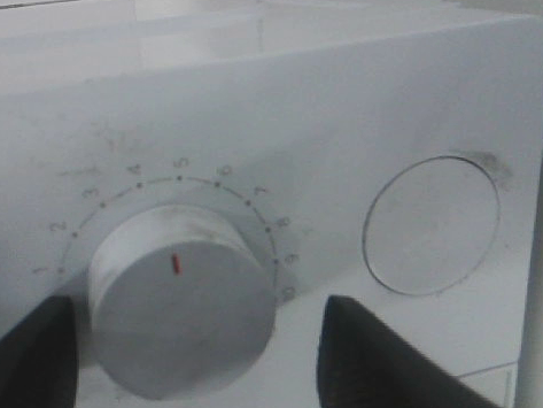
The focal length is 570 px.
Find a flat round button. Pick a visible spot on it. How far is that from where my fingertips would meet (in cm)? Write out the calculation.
Where the fingertips would meet: at (192, 340), depth ≈ 12.0 cm
Flat round button: at (428, 226), depth ≈ 13.6 cm
Forward = object depth - fingertip depth = 13.6 - 12.0 = 1.6 cm
Right of the fingertips ≈ 5.6 cm
Down from the fingertips ≈ -2.3 cm
Total distance = √(forward² + right² + down²) = √(1.6² + 5.6² + (-2.3)²) = 6.3 cm
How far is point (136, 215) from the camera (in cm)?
11.9
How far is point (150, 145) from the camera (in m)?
0.115
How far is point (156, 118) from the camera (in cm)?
11.4
